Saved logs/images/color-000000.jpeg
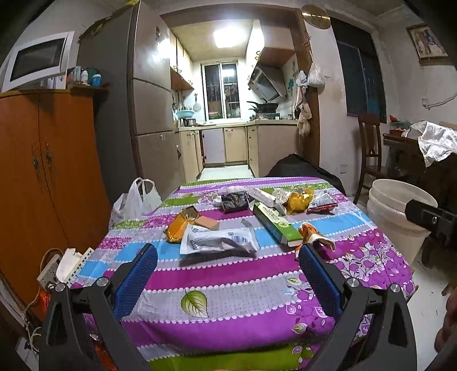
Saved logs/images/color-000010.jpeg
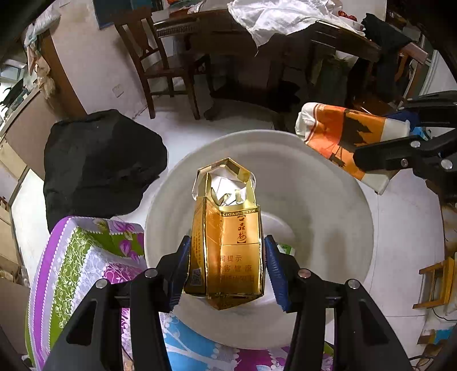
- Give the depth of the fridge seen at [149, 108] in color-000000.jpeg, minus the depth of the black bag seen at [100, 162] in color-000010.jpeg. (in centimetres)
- 23.8 centimetres.
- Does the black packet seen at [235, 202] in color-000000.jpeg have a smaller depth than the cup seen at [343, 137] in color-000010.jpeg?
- No.
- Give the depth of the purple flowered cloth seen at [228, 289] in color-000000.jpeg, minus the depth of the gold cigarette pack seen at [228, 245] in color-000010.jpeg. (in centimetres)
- 11.7 centimetres.
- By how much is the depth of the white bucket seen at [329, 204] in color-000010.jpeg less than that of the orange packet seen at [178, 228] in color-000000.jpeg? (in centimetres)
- 13.7 centimetres.
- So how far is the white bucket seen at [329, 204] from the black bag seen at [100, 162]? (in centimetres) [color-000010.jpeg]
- About 91.5 centimetres.
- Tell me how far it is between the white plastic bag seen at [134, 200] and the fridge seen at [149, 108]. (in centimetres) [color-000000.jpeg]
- About 60.7 centimetres.
